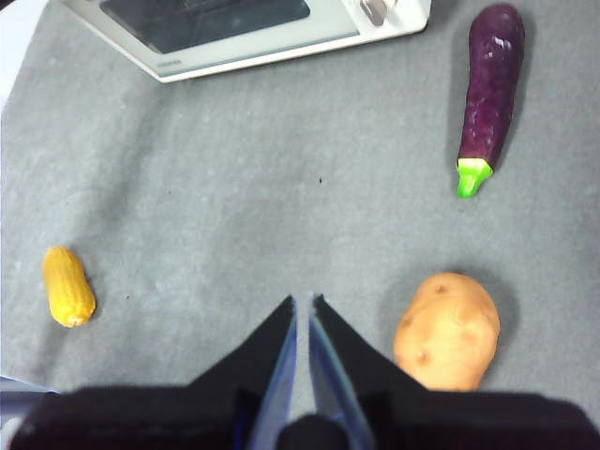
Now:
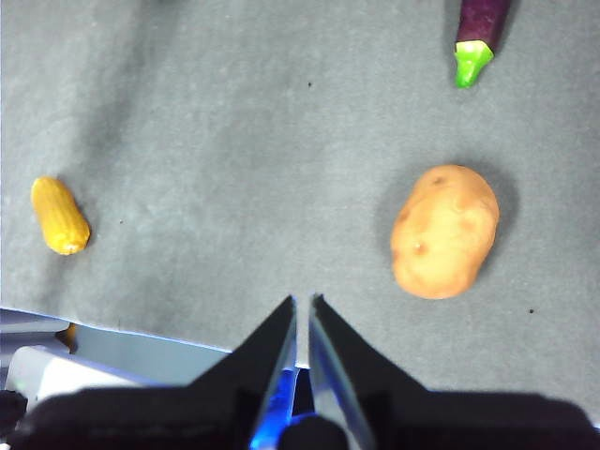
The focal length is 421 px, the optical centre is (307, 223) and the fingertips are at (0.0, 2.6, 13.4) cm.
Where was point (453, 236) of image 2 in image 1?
[455, 348]
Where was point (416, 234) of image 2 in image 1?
[419, 343]
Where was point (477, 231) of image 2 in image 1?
[479, 343]
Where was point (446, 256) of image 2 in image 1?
[448, 368]
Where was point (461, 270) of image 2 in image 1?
[462, 383]
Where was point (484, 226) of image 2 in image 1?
[485, 339]
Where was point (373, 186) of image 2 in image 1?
[378, 282]
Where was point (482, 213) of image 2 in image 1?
[483, 326]
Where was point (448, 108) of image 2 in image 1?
[450, 215]
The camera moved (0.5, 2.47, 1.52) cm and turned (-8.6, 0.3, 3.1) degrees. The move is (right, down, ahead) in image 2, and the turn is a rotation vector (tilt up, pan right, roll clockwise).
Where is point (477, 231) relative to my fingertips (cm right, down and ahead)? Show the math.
Same point in image 1: (479, 343)
Lens distortion: small
Without the rotation = (479, 343) rotated by (8.6, -0.3, -3.1) degrees = (476, 268)
Parallax in y = 268 - 231 = 37 px
Pixels from centre = 268 - 223 = 45 px
Depth = (focal length * move down - pixels from centre * move ahead) / parallax = (421 * 2.47 - 45 * 1.52) / 37 = (1039.87 - 68.4) / 37 = 971.47 / 37 = 26.3 cm
Right of the camera = (x - centre x) * depth / focal length = (477 - 307) * 26.3 / 421 = 10.6 cm
Down from the camera = (y - centre y) * depth / focal length = (231 - 223) * 26.3 / 421 = 0.5 cm
From the fingertips = (right, down, depth) - fingertips = (10.6, 0.5, 26.3) - (0.0, 2.6, 13.4) = (10.6, -2.1, 12.9) cm
Between the fingers? no
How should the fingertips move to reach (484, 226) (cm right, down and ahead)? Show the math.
Same point in image 1: (485, 339)
Lens distortion: small
Without the rotation = (485, 339) rotated by (8.6, -0.3, -3.1) degrees = (482, 264)
Parallax in y = 264 - 226 = 38 px
Pixels from centre = 264 - 223 = 41 px
Depth = (focal length * move down - pixels from centre * move ahead) / parallax = (421 * 2.47 - 41 * 1.52) / 38 = (1039.87 - 62.32) / 38 = 977.55 / 38 = 25.7 cm
Right of the camera = (x - centre x) * depth / focal length = (484 - 307) * 25.7 / 421 = 10.8 cm
Down from the camera = (y - centre y) * depth / focal length = (226 - 223) * 25.7 / 421 = 0.2 cm
From the fingertips = (right, down, depth) - fingertips = (10.8, 0.2, 25.7) - (0.0, 2.6, 13.4) = (10.8, -2.4, 12.3) cm
Between the fingers? no
